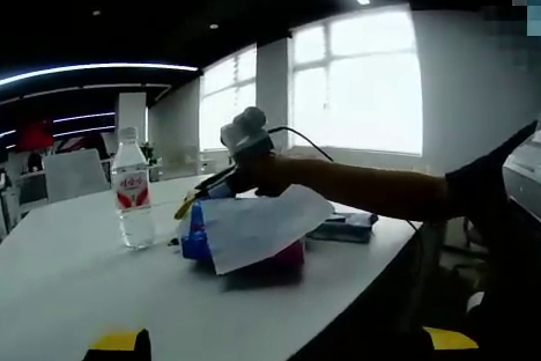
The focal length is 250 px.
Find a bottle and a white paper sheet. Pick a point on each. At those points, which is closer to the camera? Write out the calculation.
Bottle: pixel (133, 203), depth ≈ 29.1 cm
White paper sheet: pixel (261, 228), depth ≈ 25.6 cm
Comparison: 25.6 < 29.1
Closer to the camera: white paper sheet
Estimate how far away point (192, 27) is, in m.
2.733
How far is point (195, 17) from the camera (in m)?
2.470
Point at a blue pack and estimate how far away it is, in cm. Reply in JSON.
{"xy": [197, 241], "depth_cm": 25.3}
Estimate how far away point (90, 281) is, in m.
0.212
